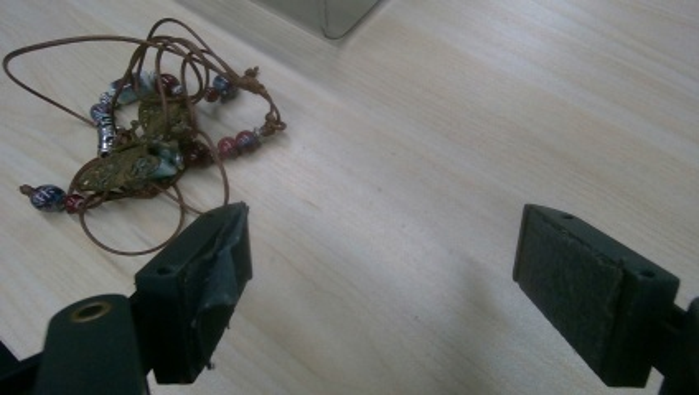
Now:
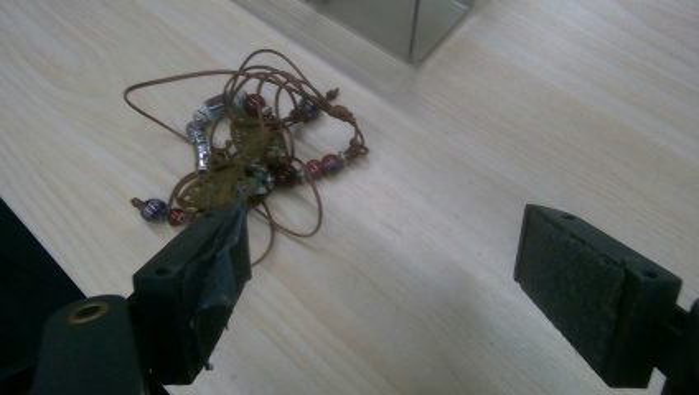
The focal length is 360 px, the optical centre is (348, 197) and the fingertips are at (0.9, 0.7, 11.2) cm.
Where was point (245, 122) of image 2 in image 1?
[154, 101]
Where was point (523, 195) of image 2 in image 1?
[447, 164]
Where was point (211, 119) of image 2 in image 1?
[119, 101]
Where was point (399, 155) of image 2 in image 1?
[320, 130]
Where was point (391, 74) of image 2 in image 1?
[312, 52]
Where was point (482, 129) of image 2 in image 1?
[405, 102]
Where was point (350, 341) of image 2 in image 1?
[264, 326]
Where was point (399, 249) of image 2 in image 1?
[319, 225]
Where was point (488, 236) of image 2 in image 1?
[412, 206]
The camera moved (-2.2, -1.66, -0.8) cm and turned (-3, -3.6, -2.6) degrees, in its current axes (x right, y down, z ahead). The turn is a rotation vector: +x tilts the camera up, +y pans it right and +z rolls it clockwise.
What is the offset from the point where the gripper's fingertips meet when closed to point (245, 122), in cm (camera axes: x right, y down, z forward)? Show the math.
Same point in image 1: (154, 101)
Lens distortion: small
With the camera's turn undone = (154, 101) rotated by (3, 3.6, 2.6) degrees = (184, 76)
Shift in x = 184 - 245 = -61 px
Pixels from centre = 184 - 348 = -164 px
Depth = (focal length × move right - pixels from centre × move ahead) / shift = (360 × (-2.2) - (-164) × (-0.8)) / (-61) = (-792 - 131.2) / (-61) = -923.2 / (-61) = 15.1 cm
Right of the camera = (x - centre x) × depth / focal length = (245 - 348) × 15.1 / 360 = -4.3 cm
Down from the camera = (y - centre y) × depth / focal length = (122 - 197) × 15.1 / 360 = -3.1 cm
Offset = (right, down, depth) - fingertips = (-4.3, -3.1, 15.1) - (0.9, 0.7, 11.2) = (-5.2, -3.8, 3.9) cm
Would the fingertips close on that exact spot? no
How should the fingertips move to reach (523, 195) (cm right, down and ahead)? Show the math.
Same point in image 1: (447, 164)
Lens distortion: small
With the camera's turn undone = (447, 164) rotated by (3, 3.6, 2.6) degrees = (474, 149)
Shift in x = 474 - 523 = -49 px
Pixels from centre = 474 - 348 = 126 px
Depth = (focal length × move right - pixels from centre × move ahead) / shift = (360 × (-2.2) - 126 × (-0.8)) / (-49) = (-792 - (-100.8)) / (-49) = -691.2 / (-49) = 14.1 cm
Right of the camera = (x - centre x) × depth / focal length = (523 - 348) × 14.1 / 360 = 6.9 cm
Down from the camera = (y - centre y) × depth / focal length = (195 - 197) × 14.1 / 360 = -0.1 cm
Offset = (right, down, depth) - fingertips = (6.9, -0.1, 14.1) - (0.9, 0.7, 11.2) = (6.0, -0.8, 2.9) cm
Would the fingertips close on that exact spot? no
